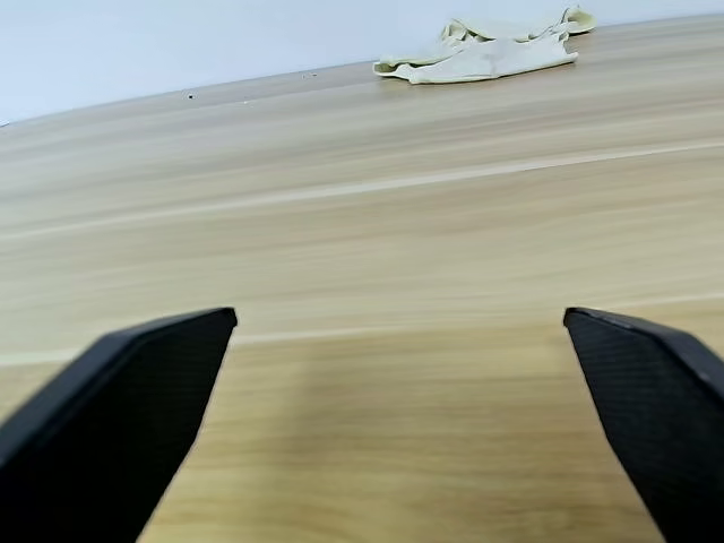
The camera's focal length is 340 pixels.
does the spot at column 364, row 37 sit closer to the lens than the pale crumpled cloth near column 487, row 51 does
no
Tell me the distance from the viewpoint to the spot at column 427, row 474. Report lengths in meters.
0.098 m
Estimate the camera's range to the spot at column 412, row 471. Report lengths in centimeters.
9.9 cm
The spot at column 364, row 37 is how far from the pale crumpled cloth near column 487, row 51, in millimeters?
209 mm
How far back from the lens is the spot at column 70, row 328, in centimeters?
17.0 cm
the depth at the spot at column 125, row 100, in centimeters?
57.7 cm
